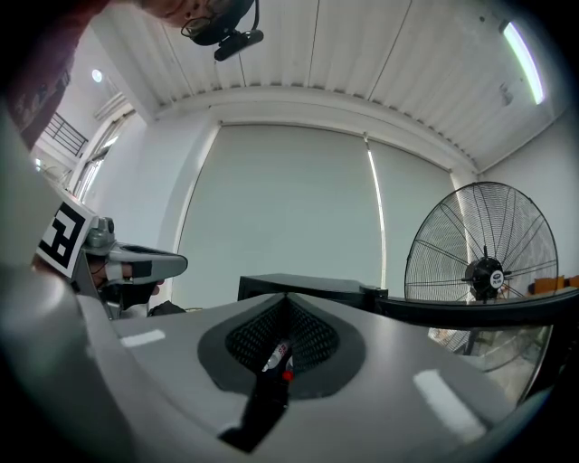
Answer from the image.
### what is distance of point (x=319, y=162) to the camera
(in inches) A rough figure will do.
50 inches.

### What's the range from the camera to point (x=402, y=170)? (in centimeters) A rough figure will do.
130 centimeters.

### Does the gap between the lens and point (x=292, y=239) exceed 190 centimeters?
Nope.

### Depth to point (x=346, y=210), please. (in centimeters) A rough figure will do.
115 centimeters.

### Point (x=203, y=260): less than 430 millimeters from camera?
Nope.

